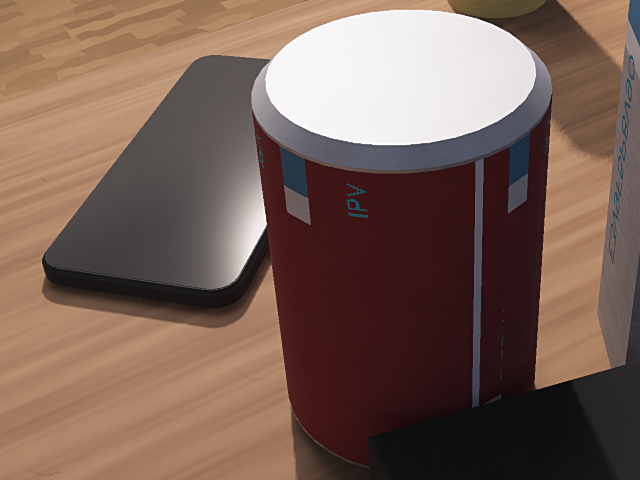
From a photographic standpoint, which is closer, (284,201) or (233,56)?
(284,201)

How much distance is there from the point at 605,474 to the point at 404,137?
9.8 cm

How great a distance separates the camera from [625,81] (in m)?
0.305

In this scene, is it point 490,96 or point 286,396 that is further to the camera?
point 286,396

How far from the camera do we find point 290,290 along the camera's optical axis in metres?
0.293

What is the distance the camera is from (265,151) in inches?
10.72

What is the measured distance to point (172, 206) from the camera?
414 millimetres

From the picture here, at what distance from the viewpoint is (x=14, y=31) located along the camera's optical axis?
2.400 m

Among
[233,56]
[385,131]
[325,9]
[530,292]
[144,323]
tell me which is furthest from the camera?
[325,9]

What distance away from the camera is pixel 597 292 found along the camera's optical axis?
37.2 cm

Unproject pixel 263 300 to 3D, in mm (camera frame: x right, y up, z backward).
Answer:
(-19, -20, -381)

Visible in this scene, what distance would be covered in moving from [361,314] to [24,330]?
148 mm

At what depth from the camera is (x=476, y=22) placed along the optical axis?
0.293m

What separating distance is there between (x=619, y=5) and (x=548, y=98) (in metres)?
0.287

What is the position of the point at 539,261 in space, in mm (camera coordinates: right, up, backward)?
(58, -6, -296)

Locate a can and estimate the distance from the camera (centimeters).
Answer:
(403,218), 25.8 centimeters

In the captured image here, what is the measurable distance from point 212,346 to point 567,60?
223 mm

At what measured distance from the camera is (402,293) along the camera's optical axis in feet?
0.892
